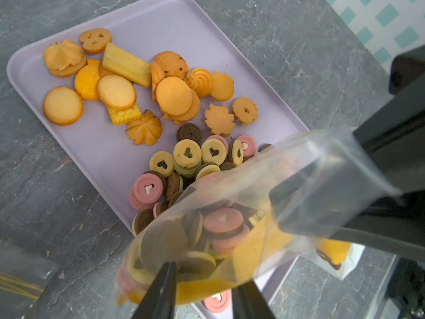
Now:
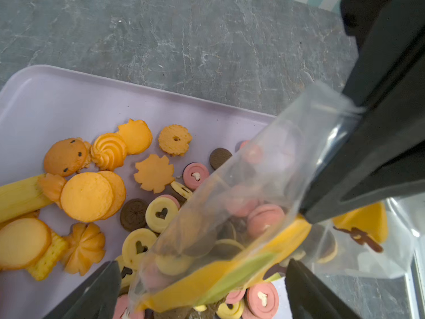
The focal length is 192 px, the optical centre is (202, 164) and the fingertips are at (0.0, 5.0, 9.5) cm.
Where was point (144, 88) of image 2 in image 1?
[246, 61]
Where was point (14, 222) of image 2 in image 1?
[120, 77]
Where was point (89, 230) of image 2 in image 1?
[155, 120]
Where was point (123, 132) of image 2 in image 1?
[215, 77]
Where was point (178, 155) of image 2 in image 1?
[241, 121]
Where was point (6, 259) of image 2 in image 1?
[105, 93]
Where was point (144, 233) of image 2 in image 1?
[195, 145]
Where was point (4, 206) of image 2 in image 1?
[121, 63]
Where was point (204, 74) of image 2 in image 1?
[292, 85]
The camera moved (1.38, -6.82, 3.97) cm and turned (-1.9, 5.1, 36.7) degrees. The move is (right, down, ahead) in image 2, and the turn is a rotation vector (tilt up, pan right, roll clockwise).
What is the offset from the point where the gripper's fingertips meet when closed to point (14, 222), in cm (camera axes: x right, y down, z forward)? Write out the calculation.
In image 1: (120, 77)
Lens distortion: small, but non-square pixels can throw off triangulation
Depth by eye ~ 16.9 cm
Right of the camera ~ -16.6 cm
Down from the camera ~ 4.8 cm
Offset = (right, down, depth) - fingertips = (-16.6, 4.8, 16.9) - (0.0, 5.0, 9.5) = (-16.6, -0.2, 7.4) cm
Between the fingers? no
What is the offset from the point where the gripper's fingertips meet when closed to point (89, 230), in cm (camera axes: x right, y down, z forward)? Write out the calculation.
In image 1: (155, 120)
Lens distortion: small, but non-square pixels can throw off triangulation
Depth by eye ~ 18.7 cm
Right of the camera ~ -11.0 cm
Down from the camera ~ 6.0 cm
Offset = (right, down, depth) - fingertips = (-11.0, 6.0, 18.7) - (0.0, 5.0, 9.5) = (-11.0, 1.0, 9.2) cm
Between the fingers? no
